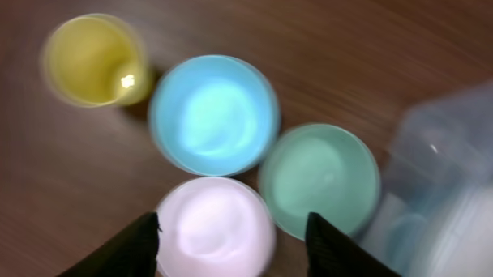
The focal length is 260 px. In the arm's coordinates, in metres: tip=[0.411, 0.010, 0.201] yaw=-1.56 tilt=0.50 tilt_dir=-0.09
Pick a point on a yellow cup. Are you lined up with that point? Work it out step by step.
Yellow cup: pixel (92, 60)
Where the gripper would land: (223, 172)
Offset right in the picture ≈ -0.130 m
Offset up in the picture ≈ 0.108 m
Picture right, in the arm's axes = (cos(yaw), sin(yaw)) = (cos(-1.56), sin(-1.56)) = (0.011, -1.000)
Picture up, in the arm's axes = (-sin(yaw), cos(yaw)) = (1.000, 0.011)
Move = offset right × picture right + offset up × picture up = -0.130 × (0.011, -1.000) + 0.108 × (1.000, 0.011) = (0.107, 0.131) m
Target = tip + move = (0.411, 0.010) + (0.107, 0.131) = (0.518, 0.141) m
Distance to move = √(0.107² + 0.131²) = 0.169 m
Lined up (within 0.02 m)? 0.169 ≥ 0.02, so no
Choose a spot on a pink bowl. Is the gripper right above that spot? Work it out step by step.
Pink bowl: pixel (216, 227)
Where the gripper would land: (223, 172)
Offset right in the picture ≈ -0.007 m
Offset up in the picture ≈ -0.070 m
Picture right, in the arm's axes = (cos(yaw), sin(yaw)) = (cos(-1.56), sin(-1.56)) = (0.011, -1.000)
Picture up, in the arm's axes = (-sin(yaw), cos(yaw)) = (1.000, 0.011)
Move = offset right × picture right + offset up × picture up = -0.007 × (0.011, -1.000) + (-0.070) × (1.000, 0.011) = (-0.070, 0.006) m
Target = tip + move = (0.411, 0.010) + (-0.070, 0.006) = (0.341, 0.016) m
Distance to move = √((-0.070)² + 0.006²) = 0.070 m
Lined up (within 0.02 m)? 0.070 ≥ 0.02, so no
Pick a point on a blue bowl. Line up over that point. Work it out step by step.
Blue bowl: pixel (214, 114)
Where the gripper would land: (223, 172)
Offset right in the picture ≈ -0.010 m
Offset up in the picture ≈ 0.061 m
Picture right, in the arm's axes = (cos(yaw), sin(yaw)) = (cos(-1.56), sin(-1.56)) = (0.011, -1.000)
Picture up, in the arm's axes = (-sin(yaw), cos(yaw)) = (1.000, 0.011)
Move = offset right × picture right + offset up × picture up = -0.010 × (0.011, -1.000) + 0.061 × (1.000, 0.011) = (0.061, 0.011) m
Target = tip + move = (0.411, 0.010) + (0.061, 0.011) = (0.472, 0.021) m
Distance to move = √(0.061² + 0.011²) = 0.062 m
Lined up before the move (within 0.02 m)? 0.062 ≥ 0.02, so no
